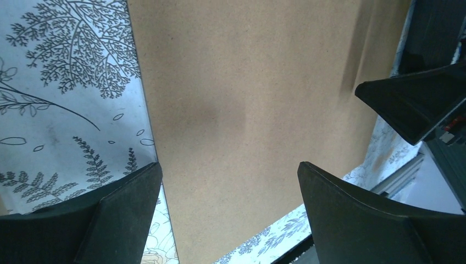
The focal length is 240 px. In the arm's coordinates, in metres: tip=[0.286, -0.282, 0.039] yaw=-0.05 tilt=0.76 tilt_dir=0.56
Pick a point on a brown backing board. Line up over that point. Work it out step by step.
Brown backing board: at (254, 65)
Where the gripper would land: (207, 147)
Offset right in the image ≈ 0.040 m
Offset up in the image ≈ 0.052 m
Image right, in the arm's axes = (cos(yaw), sin(yaw)) = (cos(-0.05), sin(-0.05)) = (0.999, -0.050)
Image up, in the arm's axes = (-sin(yaw), cos(yaw)) = (0.050, 0.999)
Move = offset right * image right + offset up * image up = 0.040 * (0.999, -0.050) + 0.052 * (0.050, 0.999) = (0.043, 0.050) m
Goal = tip + move = (0.286, -0.282) + (0.043, 0.050) = (0.329, -0.232) m
Length of the move = sqrt(0.043^2 + 0.050^2) = 0.066 m
Lined up already (within 0.02 m)? 0.066 >= 0.02, so no
